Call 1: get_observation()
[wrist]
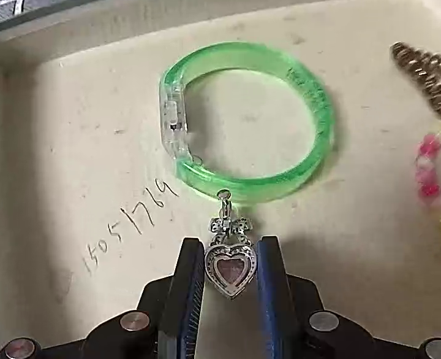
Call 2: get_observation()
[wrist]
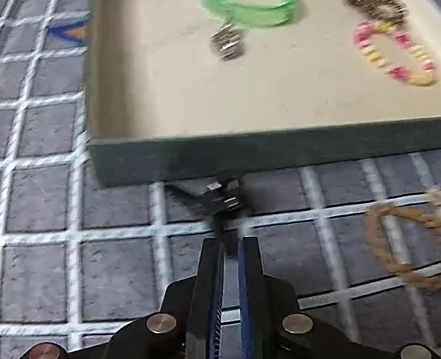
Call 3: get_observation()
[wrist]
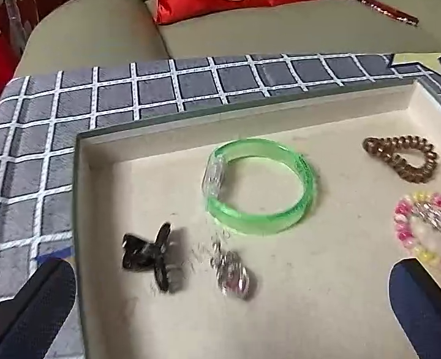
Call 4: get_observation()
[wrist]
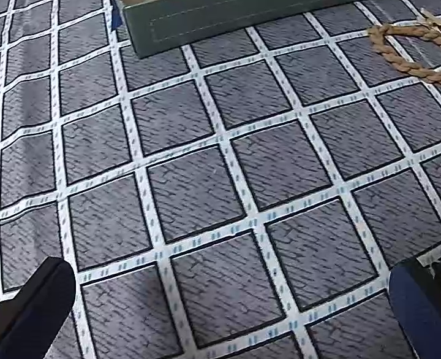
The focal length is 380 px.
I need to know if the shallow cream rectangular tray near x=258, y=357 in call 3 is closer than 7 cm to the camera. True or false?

false

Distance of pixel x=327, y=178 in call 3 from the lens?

26.4 cm

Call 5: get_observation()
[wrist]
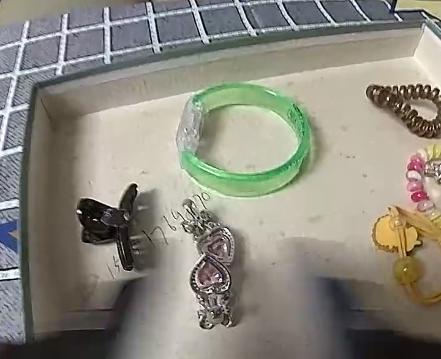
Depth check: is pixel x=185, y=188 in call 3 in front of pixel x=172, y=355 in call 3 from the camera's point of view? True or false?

false

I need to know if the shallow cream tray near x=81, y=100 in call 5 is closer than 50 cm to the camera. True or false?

true

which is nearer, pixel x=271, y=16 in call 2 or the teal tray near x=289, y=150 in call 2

the teal tray near x=289, y=150 in call 2

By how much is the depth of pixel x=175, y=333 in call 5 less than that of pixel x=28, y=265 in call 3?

6.6 cm

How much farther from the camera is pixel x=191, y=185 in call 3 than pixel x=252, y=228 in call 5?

7.6 cm

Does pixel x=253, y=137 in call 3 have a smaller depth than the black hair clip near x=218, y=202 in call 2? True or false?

false

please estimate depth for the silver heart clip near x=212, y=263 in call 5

16.8 cm

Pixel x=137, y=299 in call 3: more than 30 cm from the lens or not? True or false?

false

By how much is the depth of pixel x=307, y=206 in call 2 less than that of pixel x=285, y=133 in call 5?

3.4 cm

